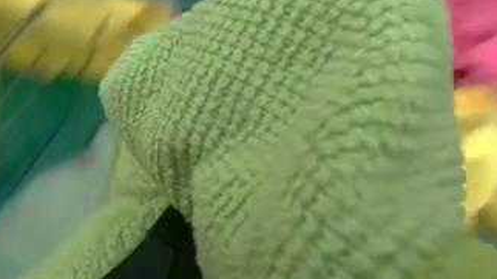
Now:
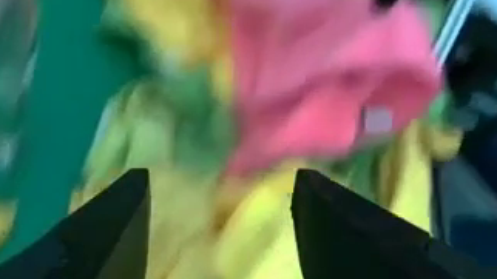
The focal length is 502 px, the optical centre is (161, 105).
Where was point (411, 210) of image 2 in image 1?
out of view
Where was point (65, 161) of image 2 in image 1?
hidden
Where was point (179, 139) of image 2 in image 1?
hidden
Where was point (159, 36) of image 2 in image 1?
out of view
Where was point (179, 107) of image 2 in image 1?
hidden
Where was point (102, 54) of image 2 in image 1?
out of view
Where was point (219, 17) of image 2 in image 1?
out of view
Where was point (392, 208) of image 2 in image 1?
out of view
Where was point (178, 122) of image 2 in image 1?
hidden
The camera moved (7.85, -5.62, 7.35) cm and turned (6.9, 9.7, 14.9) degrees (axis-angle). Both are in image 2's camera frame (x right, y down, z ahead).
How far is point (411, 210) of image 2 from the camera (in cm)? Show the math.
In image 1: out of view, so can't triangulate
Depth ≈ 37.0 cm
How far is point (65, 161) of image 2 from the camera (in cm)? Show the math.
In image 1: hidden, so can't triangulate
Depth ≈ 40.3 cm
